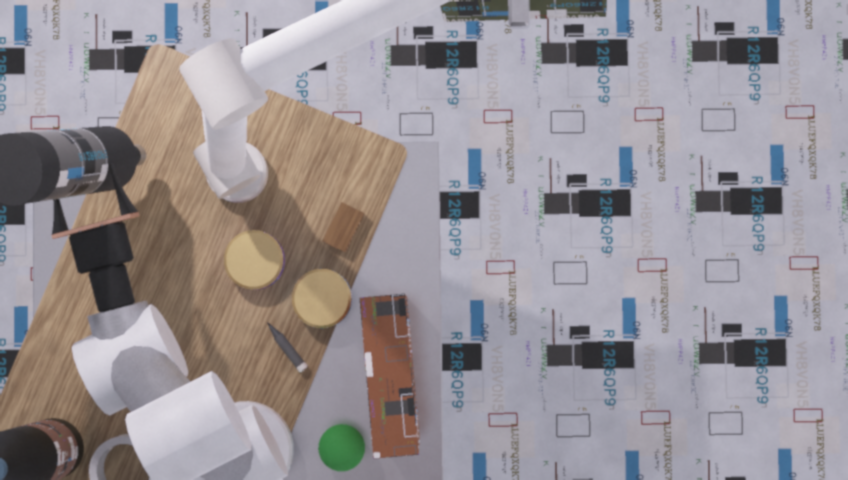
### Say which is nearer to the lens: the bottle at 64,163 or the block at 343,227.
The bottle

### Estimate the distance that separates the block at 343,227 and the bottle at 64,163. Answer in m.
0.45 m

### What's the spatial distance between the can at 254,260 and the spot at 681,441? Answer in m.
1.05 m

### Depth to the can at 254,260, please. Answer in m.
2.16 m

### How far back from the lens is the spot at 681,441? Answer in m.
2.83 m

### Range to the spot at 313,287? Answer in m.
2.16 m

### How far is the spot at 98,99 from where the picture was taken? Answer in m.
2.87 m

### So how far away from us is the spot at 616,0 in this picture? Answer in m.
2.88 m

